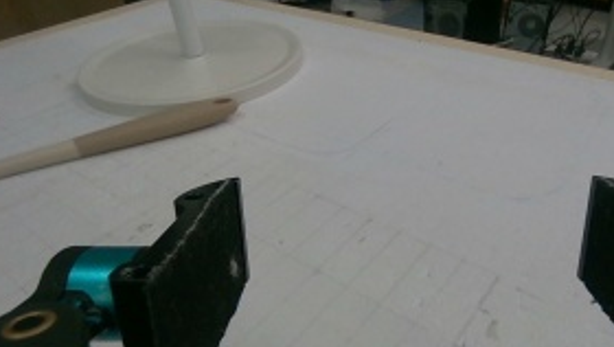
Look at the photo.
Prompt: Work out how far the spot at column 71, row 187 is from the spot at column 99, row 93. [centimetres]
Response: 12.6

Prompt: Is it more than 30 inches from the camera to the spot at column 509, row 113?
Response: no

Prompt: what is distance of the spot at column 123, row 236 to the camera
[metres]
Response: 0.282

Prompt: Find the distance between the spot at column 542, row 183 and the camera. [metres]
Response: 0.276

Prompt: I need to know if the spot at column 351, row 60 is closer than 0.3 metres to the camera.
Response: no

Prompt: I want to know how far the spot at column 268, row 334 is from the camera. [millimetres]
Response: 213

